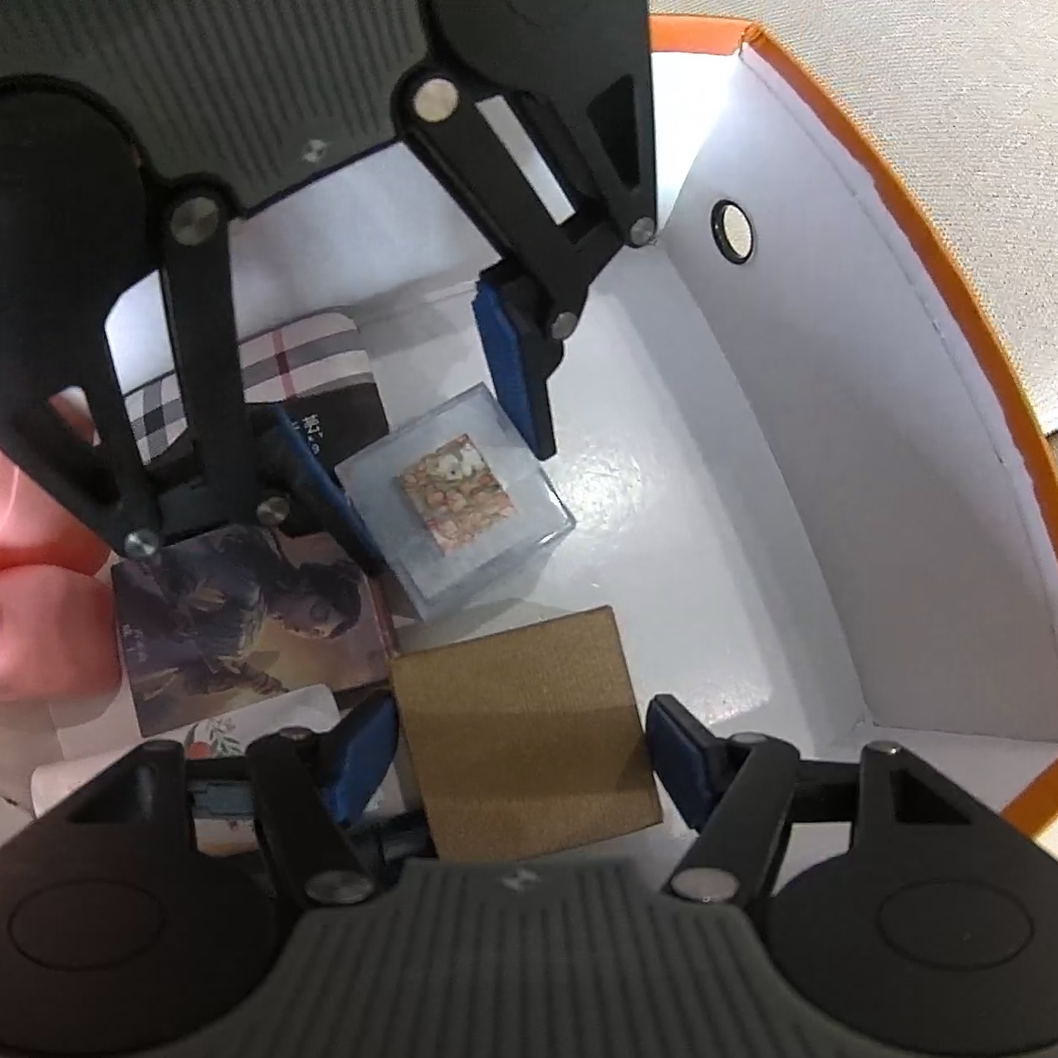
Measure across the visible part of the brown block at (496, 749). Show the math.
Real size ≈ 4.8 cm
Edges: (412, 770), (638, 715)
Size in the image = sqrt((638 - 412)^2 + (770 - 715)^2) = 233 px
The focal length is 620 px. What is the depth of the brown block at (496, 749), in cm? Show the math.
Depth = focal length * real size / size in the image = 620 * 4.8 / 233 = 12.8 cm
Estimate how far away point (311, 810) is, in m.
0.07
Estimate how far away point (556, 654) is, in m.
0.12
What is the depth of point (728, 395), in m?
0.24
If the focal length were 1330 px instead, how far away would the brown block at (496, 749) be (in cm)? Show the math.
Depth = focal length * real size / size in the image = 1330 * 4.8 / 233 = 27.4 cm
